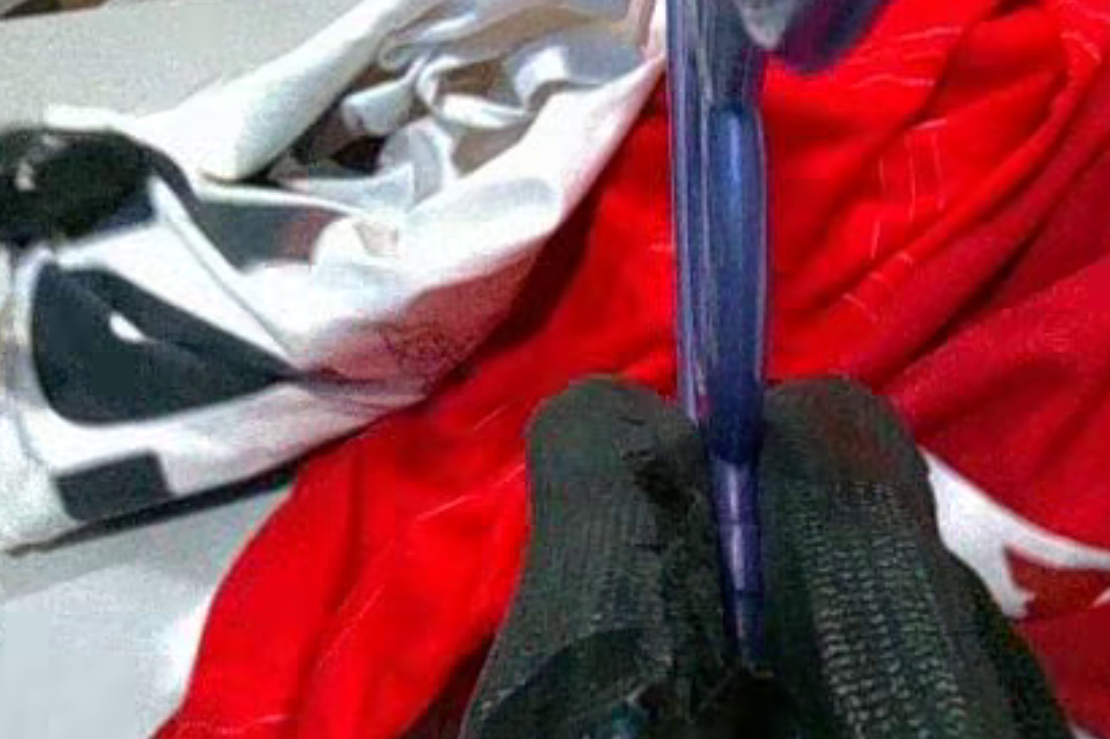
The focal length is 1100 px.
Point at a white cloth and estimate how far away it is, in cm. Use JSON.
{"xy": [242, 323], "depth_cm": 28.8}
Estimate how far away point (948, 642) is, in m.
0.06
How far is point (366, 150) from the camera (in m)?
0.34
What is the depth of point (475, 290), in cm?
28.1
